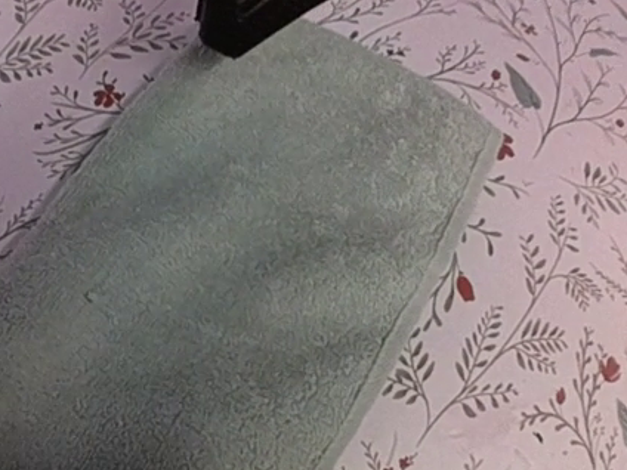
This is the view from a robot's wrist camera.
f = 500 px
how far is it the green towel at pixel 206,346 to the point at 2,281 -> 0.077 meters.
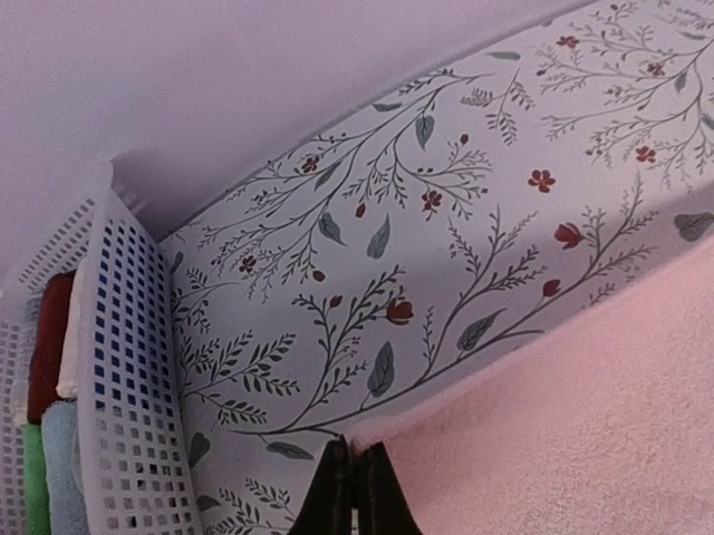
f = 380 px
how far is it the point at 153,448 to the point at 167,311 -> 0.120 meters.
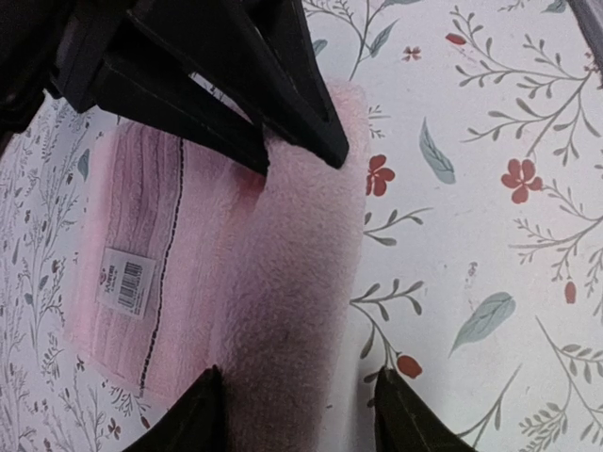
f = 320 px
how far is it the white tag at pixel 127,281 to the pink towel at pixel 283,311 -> 0.126 meters.
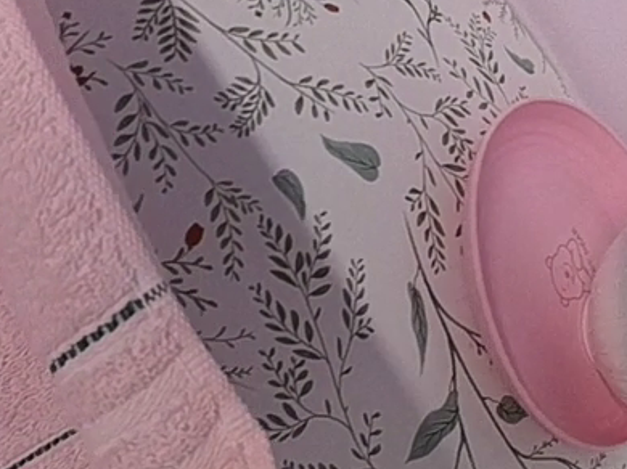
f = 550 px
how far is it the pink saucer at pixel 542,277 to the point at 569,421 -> 0.078 meters.
